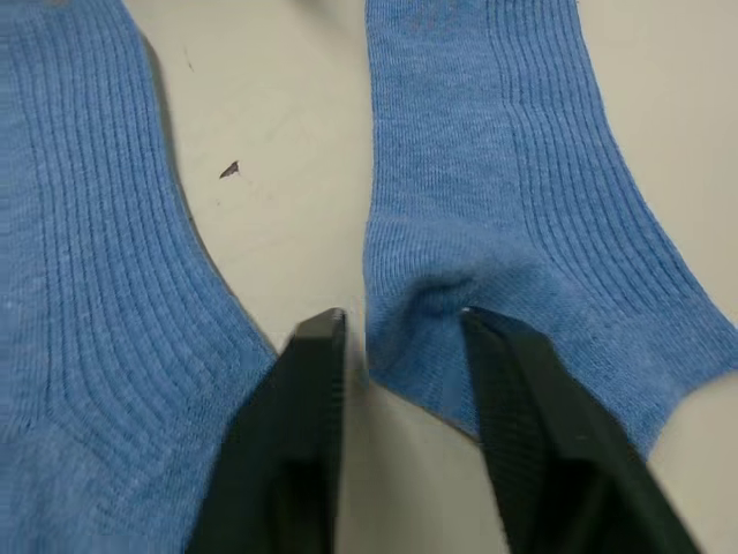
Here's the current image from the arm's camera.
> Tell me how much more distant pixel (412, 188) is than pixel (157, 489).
My estimate is 2.9cm.
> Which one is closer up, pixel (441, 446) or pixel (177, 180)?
Pixel (441, 446) is closer to the camera.
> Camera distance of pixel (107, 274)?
Its depth is about 10.8cm.
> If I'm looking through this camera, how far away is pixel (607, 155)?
Somewhere near 12.4cm.
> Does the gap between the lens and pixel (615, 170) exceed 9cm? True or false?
True.
